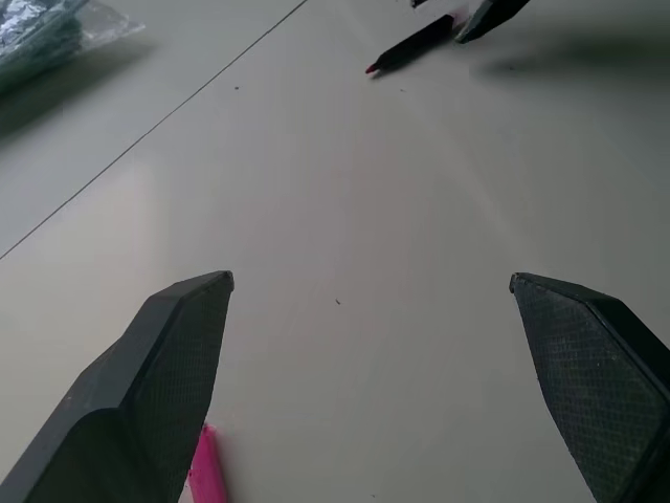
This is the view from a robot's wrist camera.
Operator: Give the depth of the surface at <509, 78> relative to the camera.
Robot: 11.4 in
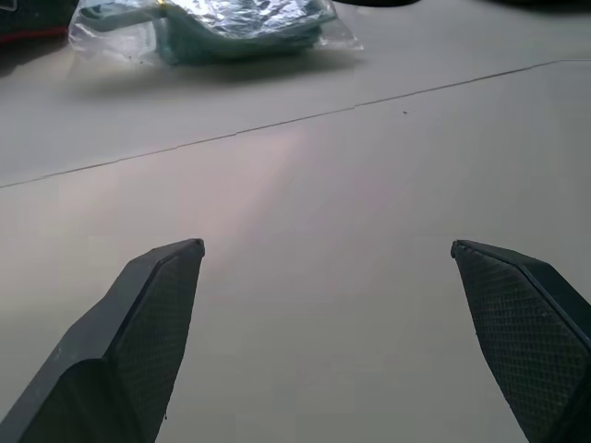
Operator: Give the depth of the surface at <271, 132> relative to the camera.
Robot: 10.3 in
